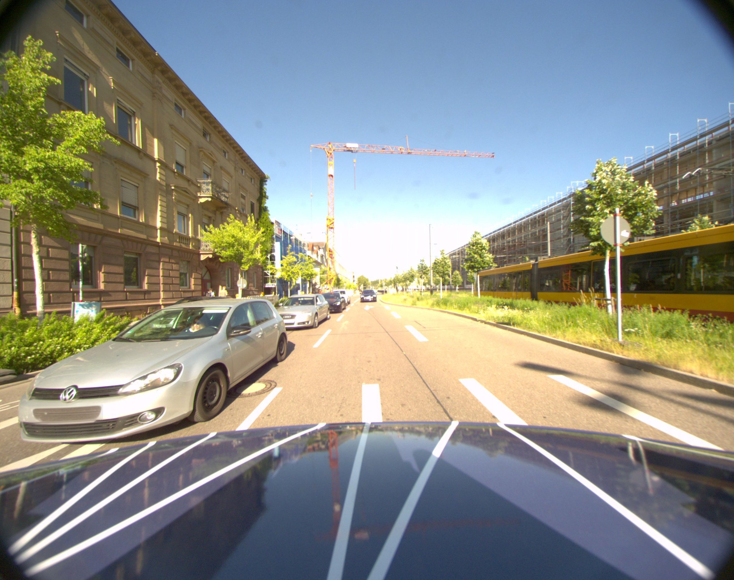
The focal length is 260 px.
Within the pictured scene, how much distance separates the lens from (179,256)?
1642 cm

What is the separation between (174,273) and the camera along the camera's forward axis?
16.0 metres

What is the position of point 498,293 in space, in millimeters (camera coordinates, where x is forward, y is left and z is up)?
(22947, -11598, -84)

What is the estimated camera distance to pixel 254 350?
440cm

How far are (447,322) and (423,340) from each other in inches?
168

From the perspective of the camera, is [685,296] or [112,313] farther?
[112,313]

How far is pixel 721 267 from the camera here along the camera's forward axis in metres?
7.84

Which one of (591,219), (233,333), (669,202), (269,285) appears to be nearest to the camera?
(233,333)

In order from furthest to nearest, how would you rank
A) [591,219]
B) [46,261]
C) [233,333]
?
[46,261]
[591,219]
[233,333]

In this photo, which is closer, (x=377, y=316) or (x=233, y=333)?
(x=233, y=333)

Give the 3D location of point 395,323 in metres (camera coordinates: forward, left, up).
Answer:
(12.04, -1.25, -1.45)

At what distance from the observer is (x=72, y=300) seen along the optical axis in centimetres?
1056

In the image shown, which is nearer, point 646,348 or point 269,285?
point 646,348

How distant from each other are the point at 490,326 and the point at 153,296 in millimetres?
17338

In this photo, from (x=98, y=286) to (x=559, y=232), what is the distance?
7413cm

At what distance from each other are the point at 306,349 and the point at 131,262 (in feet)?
41.2

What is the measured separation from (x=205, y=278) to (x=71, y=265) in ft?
31.3

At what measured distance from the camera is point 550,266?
52.0 feet

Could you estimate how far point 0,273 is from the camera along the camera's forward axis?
849 cm

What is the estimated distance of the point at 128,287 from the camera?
43.7ft

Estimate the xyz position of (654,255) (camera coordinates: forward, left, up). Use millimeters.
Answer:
(9809, -10881, 1435)

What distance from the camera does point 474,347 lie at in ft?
23.1

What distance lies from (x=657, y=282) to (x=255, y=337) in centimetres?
1385
